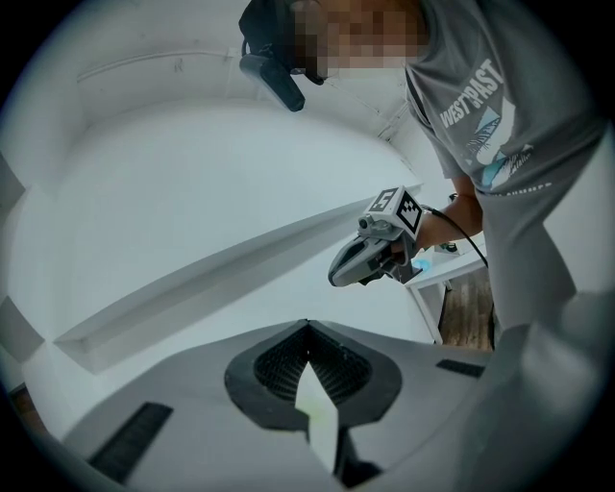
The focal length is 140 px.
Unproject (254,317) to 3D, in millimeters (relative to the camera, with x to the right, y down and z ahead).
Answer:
(-213, 280, 523)

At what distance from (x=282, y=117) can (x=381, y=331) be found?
5.166 ft

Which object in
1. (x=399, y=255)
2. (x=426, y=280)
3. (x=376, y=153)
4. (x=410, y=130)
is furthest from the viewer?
(x=410, y=130)

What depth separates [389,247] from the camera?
21.0 centimetres

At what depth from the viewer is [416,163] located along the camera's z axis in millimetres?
2664

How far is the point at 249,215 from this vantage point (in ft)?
1.610

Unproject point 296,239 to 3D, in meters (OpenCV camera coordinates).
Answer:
(-0.058, -0.038, 0.734)

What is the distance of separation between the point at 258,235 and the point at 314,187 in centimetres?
37.4

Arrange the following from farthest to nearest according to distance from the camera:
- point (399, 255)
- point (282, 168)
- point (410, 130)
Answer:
point (410, 130) > point (282, 168) > point (399, 255)

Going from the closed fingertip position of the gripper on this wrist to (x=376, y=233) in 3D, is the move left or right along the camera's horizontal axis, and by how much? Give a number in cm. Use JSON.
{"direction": "right", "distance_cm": 10.7}

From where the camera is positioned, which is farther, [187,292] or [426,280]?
[426,280]

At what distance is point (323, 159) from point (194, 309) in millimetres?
1002

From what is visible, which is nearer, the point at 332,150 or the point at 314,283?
the point at 314,283

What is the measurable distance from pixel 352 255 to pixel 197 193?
0.557 metres

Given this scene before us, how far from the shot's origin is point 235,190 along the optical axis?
1.637 feet

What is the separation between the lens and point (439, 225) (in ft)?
0.714

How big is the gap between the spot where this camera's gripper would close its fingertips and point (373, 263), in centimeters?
12.9

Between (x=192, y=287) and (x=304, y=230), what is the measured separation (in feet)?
1.865

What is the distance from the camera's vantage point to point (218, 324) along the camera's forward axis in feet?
1.497

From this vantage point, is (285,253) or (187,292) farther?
(285,253)

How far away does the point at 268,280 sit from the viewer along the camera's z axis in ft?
1.983

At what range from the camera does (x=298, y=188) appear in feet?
2.051

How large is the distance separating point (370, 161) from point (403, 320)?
1.320 metres

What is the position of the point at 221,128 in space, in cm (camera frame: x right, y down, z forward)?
(-46.1, -63.7, 57.7)

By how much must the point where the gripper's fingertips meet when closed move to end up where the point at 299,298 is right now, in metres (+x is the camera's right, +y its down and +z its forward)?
(-0.046, 0.177, 0.520)

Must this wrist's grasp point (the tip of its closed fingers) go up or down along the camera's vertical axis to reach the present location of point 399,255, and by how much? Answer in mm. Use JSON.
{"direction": "up", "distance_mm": 40}

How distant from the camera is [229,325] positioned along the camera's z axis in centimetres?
47.2
